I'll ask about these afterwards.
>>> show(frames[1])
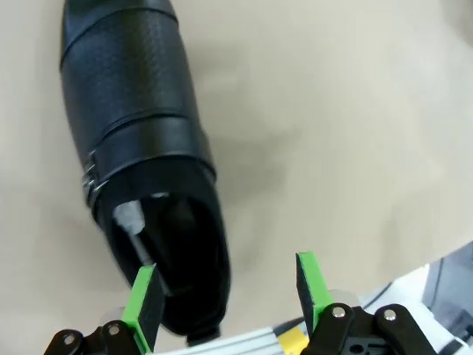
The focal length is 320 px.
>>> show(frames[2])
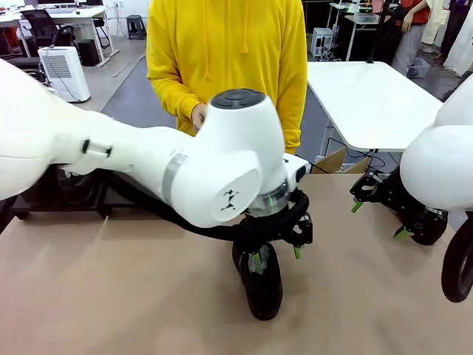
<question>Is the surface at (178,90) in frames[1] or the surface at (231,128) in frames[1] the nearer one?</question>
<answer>surface at (178,90) in frames[1]</answer>
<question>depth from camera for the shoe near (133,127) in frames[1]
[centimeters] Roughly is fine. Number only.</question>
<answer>15</answer>
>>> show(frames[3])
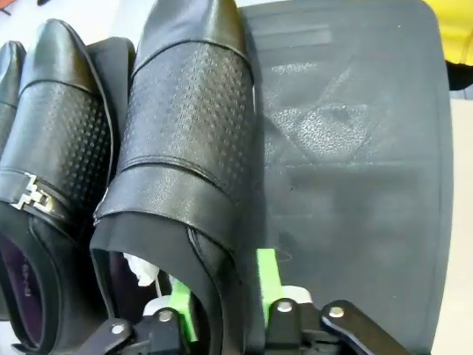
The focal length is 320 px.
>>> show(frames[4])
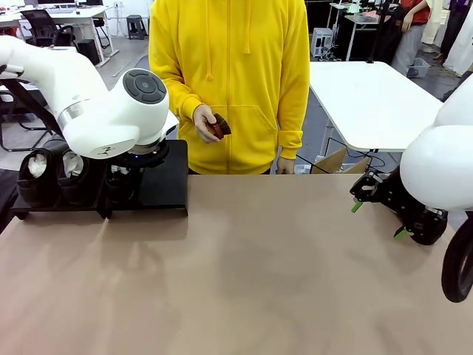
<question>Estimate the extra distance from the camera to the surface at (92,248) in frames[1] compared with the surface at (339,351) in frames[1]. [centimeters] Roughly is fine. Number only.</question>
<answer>17</answer>
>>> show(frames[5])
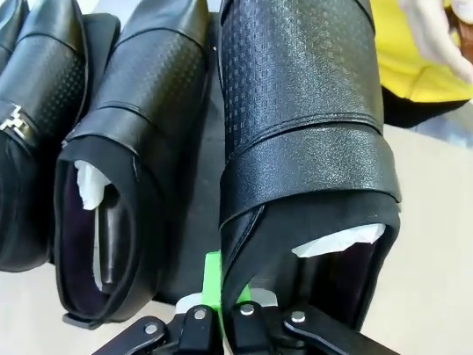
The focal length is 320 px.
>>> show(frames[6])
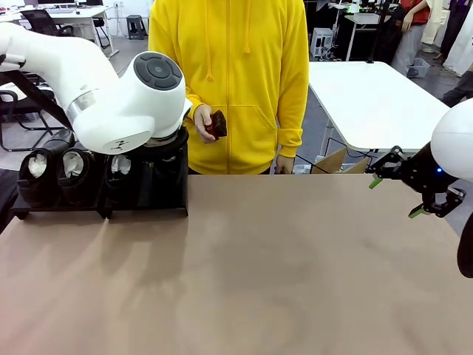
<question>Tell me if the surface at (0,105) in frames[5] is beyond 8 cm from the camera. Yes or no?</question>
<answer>yes</answer>
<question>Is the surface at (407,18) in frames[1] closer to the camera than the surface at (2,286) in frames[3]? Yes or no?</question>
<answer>no</answer>
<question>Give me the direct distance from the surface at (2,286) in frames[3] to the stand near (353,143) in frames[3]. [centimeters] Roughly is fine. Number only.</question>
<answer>27</answer>
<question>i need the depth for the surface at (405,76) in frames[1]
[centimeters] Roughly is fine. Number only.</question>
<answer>28</answer>
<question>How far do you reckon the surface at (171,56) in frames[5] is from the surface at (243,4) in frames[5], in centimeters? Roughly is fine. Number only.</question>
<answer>10</answer>
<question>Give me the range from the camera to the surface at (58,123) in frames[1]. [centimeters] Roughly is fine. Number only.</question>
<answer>21</answer>
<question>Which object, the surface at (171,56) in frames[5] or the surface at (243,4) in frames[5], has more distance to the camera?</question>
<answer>surface at (171,56) in frames[5]</answer>
